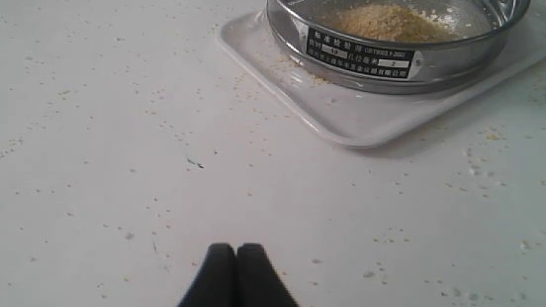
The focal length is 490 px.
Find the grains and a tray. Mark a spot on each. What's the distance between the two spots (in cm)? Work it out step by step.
Grains: pixel (390, 22), depth: about 37.6 cm
Tray: pixel (358, 116), depth: about 34.4 cm
Offset across the image: about 8.1 cm
Depth offset = 37.6 - 34.4 = 3.2 cm
Distance = sqrt(offset across the image^2 + depth offset^2) = sqrt(8.1^2 + 3.2^2) = 8.7 cm
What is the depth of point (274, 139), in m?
0.335
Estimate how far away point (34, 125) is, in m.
0.352
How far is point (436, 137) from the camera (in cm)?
33.1
